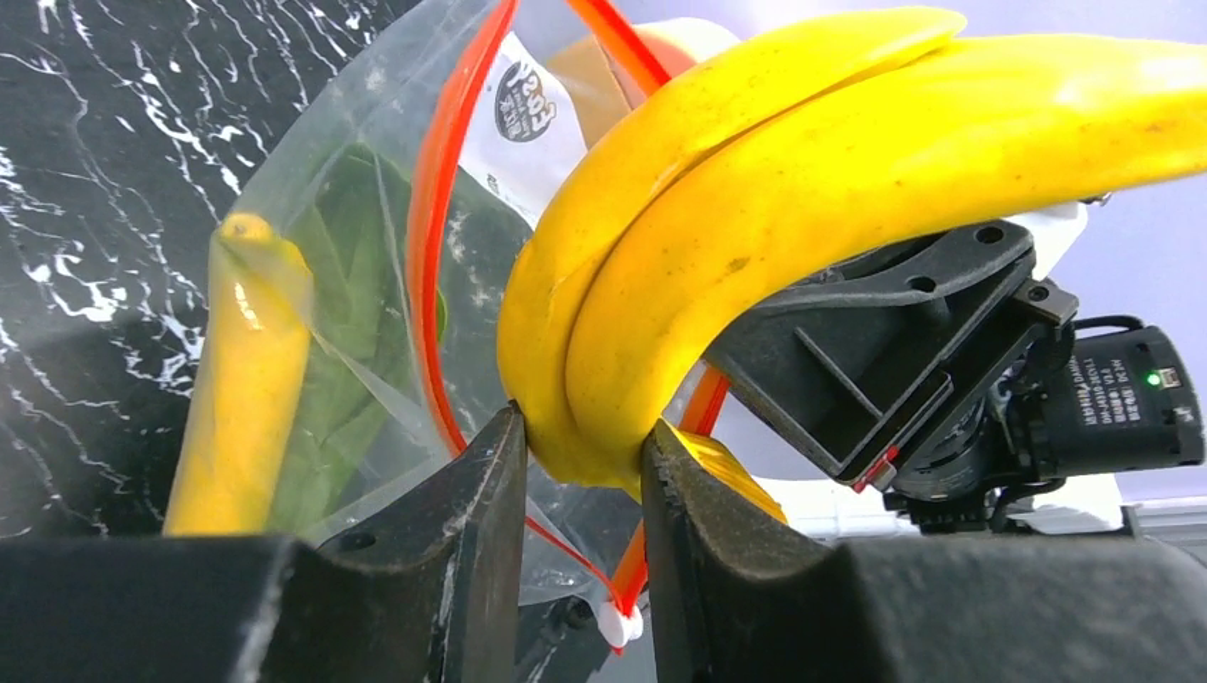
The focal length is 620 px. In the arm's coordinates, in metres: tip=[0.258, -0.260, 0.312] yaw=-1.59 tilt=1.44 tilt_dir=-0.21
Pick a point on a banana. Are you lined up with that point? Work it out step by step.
Banana: pixel (819, 56)
Where the gripper would land if lowered vertically: (94, 536)
Offset right in the image ~ -0.037 m (as if seen from straight overhead; perspective puts the point's pixel right of the landing spot)
Offset up in the image ~ 0.039 m
Image right, in the arm's axes = (cos(yaw), sin(yaw)) = (cos(-1.59), sin(-1.59)) = (-0.019, -1.000)
Image up, in the arm's axes = (-sin(yaw), cos(yaw)) = (1.000, -0.019)
Move = offset right * image right + offset up * image up = -0.037 * (-0.019, -1.000) + 0.039 * (1.000, -0.019) = (0.040, 0.036) m
New position = tip + move = (0.258, -0.260) + (0.040, 0.036) = (0.298, -0.224) m
Distance to move = sqrt(0.040**2 + 0.036**2) = 0.054 m
Lined up (within 0.02 m)? 0.054 >= 0.02, so no
